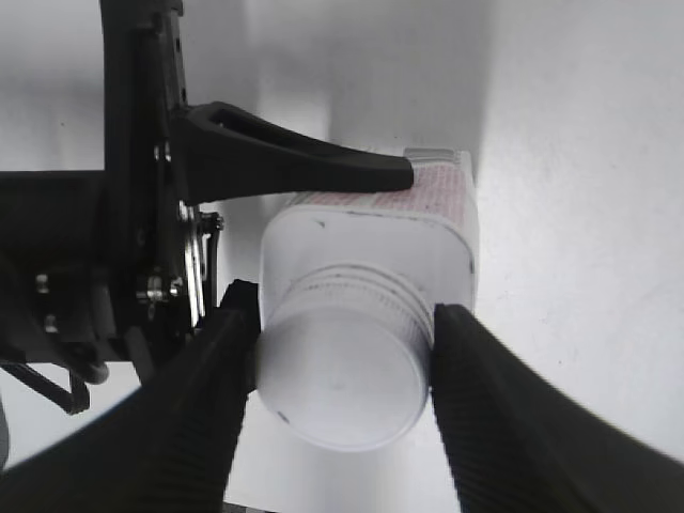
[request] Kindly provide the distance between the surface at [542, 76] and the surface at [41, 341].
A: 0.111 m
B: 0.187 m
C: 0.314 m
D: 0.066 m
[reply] B
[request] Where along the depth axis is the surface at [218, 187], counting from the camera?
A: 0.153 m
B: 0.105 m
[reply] A
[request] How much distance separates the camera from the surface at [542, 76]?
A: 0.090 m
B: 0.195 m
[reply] B
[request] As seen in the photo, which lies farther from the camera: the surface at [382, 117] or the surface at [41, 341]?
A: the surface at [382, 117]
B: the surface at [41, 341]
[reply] A
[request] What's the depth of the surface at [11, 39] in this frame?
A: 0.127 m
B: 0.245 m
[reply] B
